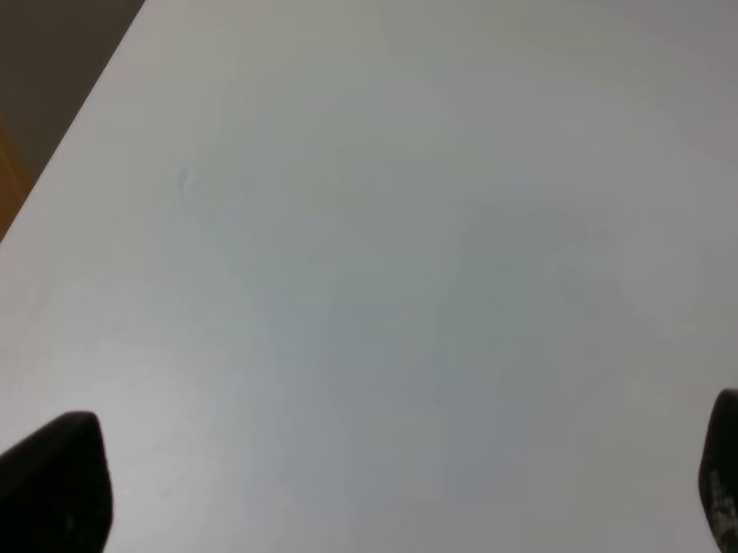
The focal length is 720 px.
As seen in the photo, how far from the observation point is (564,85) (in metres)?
0.514

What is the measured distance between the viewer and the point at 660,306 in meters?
0.423

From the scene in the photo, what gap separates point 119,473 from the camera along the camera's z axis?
1.163 feet

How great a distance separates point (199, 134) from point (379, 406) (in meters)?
0.219

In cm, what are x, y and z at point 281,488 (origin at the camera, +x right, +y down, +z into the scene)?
(-4.3, 10.4, 35.5)

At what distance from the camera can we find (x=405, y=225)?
442 mm

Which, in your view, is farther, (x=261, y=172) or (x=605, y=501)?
(x=261, y=172)

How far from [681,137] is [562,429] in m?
0.237

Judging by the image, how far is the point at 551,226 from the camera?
0.448m

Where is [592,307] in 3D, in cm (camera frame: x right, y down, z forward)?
(13.0, 1.8, 42.0)

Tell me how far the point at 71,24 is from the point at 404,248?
0.901 m

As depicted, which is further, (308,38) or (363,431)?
(308,38)

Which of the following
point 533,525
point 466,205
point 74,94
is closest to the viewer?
point 533,525

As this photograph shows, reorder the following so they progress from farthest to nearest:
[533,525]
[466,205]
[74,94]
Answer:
[74,94]
[466,205]
[533,525]

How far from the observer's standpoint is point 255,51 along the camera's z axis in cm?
51.6

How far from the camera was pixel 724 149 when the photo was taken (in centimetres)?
49.2

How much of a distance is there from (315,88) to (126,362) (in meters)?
0.229

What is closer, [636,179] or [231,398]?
[231,398]

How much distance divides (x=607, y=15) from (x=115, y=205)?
39.0 cm

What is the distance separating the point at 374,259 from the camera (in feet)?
1.401

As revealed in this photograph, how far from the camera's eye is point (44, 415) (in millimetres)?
369

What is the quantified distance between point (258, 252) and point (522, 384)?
0.169m

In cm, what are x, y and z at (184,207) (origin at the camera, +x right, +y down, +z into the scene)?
(-11.2, -4.2, 44.0)
